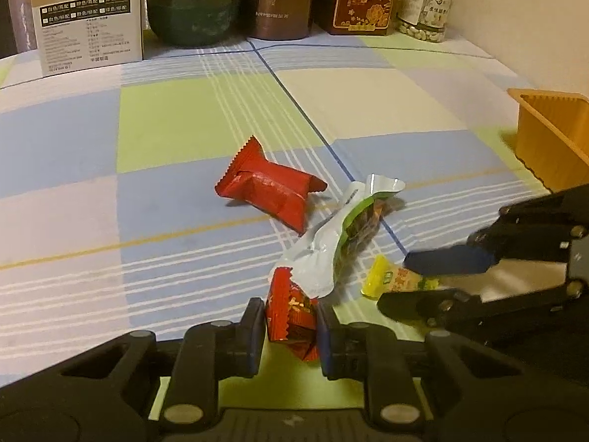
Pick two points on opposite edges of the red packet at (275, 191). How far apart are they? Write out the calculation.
Real size ≈ 5.9 cm
Edge pixels: (231, 162), (305, 210)
Apparent size = √((305 - 231)² + (210 - 162)²) = 88 px
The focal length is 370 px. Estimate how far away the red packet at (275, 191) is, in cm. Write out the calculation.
Distance = focal length · real size / apparent size = 370 · 5.9 / 88 = 24.8 cm
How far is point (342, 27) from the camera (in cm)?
50.7
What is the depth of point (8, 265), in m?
0.19
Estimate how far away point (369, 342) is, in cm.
9.4
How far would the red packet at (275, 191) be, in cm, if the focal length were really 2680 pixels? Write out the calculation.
Distance = focal length · real size / apparent size = 2680 · 5.9 / 88 = 179.7 cm
